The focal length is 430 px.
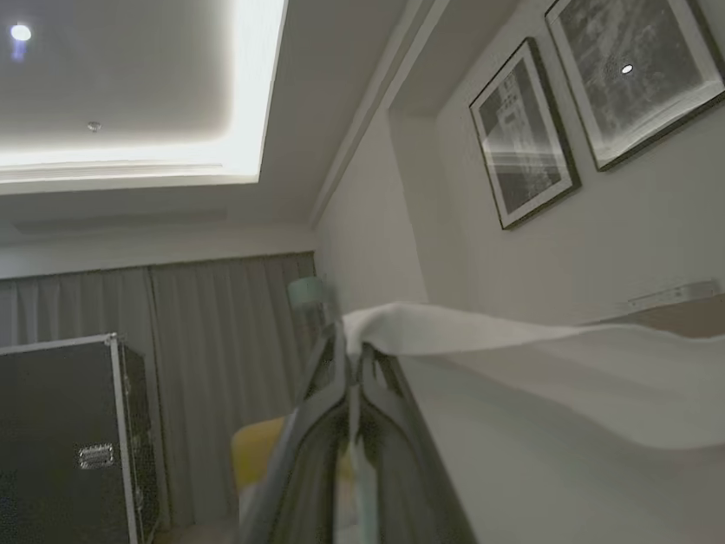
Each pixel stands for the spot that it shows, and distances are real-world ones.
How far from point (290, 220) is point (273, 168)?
2.807ft

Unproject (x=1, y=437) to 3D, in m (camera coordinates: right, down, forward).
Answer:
(-1.724, 0.787, 1.871)

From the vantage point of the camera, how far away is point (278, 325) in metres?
3.58

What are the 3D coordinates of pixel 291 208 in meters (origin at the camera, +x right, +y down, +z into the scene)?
(-0.592, -0.527, 3.577)

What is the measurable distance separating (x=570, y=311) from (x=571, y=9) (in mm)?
1031

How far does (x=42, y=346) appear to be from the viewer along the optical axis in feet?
6.68

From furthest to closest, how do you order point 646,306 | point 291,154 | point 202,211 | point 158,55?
point 202,211 → point 291,154 → point 158,55 → point 646,306

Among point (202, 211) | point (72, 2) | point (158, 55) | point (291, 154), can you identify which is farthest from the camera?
point (202, 211)

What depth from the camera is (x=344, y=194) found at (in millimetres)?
2941

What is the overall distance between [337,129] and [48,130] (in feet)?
5.47

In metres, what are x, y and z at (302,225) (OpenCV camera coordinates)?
(-0.550, -0.424, 3.891)

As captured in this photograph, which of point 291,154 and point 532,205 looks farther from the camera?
point 291,154

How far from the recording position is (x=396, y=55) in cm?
203.8

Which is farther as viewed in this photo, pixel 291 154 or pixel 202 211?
pixel 202 211

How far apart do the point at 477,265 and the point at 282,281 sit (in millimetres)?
2095

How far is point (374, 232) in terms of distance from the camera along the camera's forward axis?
98.20 inches

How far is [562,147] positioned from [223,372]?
9.283ft

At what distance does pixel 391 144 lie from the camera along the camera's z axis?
2182 millimetres

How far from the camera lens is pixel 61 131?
2415mm

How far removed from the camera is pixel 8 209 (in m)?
2.70

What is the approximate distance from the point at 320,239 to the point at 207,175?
42.02 inches

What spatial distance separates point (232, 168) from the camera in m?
3.00
